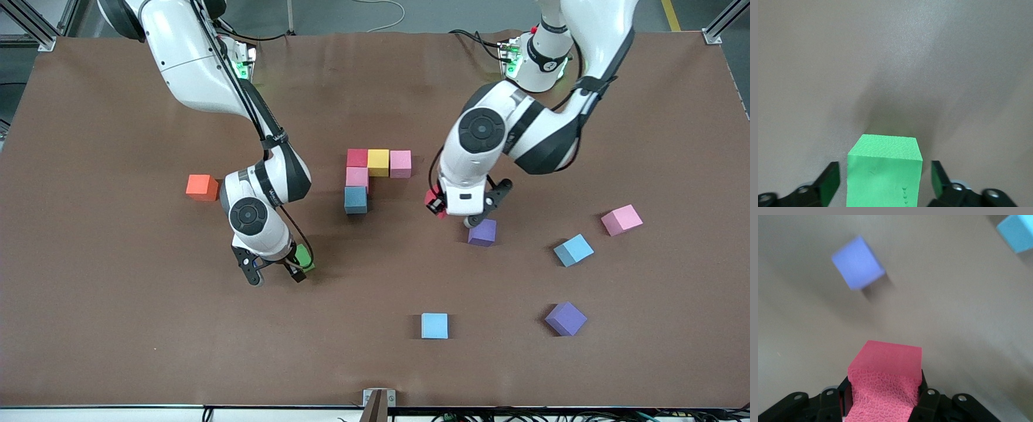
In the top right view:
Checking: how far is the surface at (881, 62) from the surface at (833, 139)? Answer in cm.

10.1 centimeters

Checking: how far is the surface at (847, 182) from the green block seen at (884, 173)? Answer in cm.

3.1 centimeters

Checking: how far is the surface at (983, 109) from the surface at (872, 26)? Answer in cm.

14.9 centimeters

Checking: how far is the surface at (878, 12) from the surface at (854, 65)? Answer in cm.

6.0 centimeters

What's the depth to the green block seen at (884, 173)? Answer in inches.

5.2 inches

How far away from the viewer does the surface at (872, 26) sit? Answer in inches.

6.9 inches

